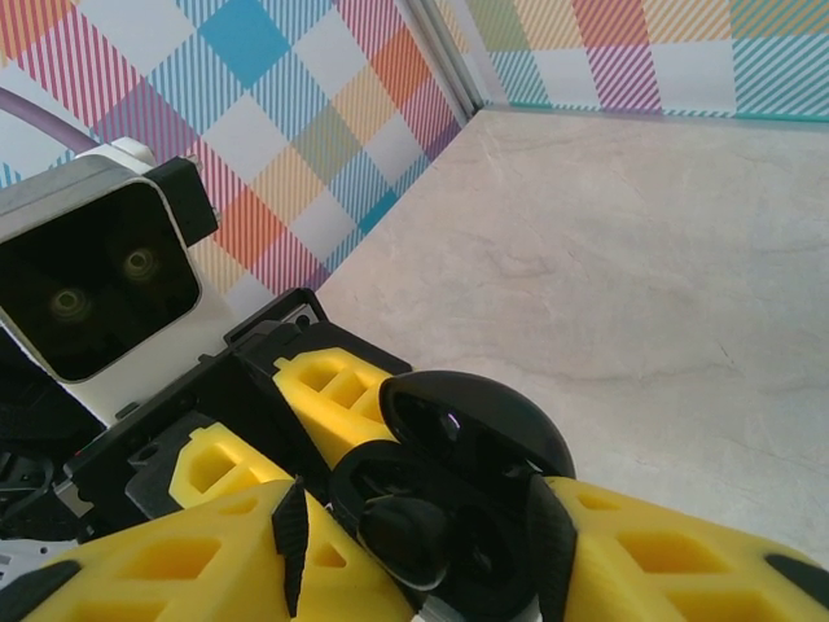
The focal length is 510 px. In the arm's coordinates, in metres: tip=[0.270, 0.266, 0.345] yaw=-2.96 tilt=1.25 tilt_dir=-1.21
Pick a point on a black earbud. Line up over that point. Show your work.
Black earbud: at (419, 550)
Going straight down, the gripper lands at: (464, 540)
Offset right in the picture ~ -0.008 m
Offset up in the picture ~ -0.003 m
Picture right, in the arm's axes = (cos(yaw), sin(yaw)) = (cos(-2.96), sin(-2.96)) = (-0.984, -0.181)
Picture up, in the arm's axes = (-sin(yaw), cos(yaw)) = (0.181, -0.984)
Move = offset right * picture right + offset up * picture up = -0.008 * (-0.984, -0.181) + (-0.003) * (0.181, -0.984) = (0.007, 0.004) m
Goal = tip + move = (0.270, 0.266) + (0.007, 0.004) = (0.277, 0.270) m
Distance to move = sqrt(0.007**2 + 0.004**2) = 0.008 m
Already lined up (within 0.02 m)? 0.008 < 0.02, so yes
